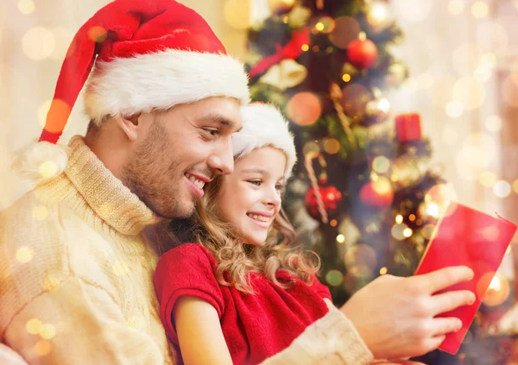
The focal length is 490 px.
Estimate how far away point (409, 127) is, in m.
1.140
